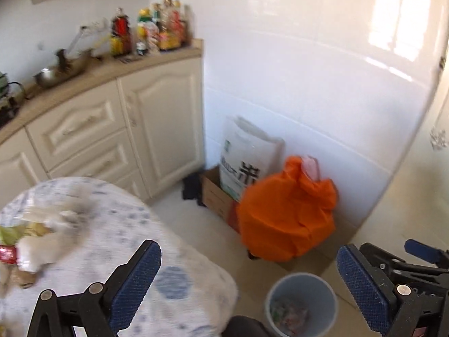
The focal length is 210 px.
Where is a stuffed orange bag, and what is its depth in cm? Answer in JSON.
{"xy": [286, 214], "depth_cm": 71.5}
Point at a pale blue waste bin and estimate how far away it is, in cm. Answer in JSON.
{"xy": [301, 306], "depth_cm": 74.2}
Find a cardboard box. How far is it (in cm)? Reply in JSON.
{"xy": [217, 195], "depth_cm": 100.0}
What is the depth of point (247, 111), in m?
0.84
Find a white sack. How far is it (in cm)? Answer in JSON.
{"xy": [247, 160], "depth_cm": 81.1}
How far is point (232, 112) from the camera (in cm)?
90.0
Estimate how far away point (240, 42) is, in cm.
67.4
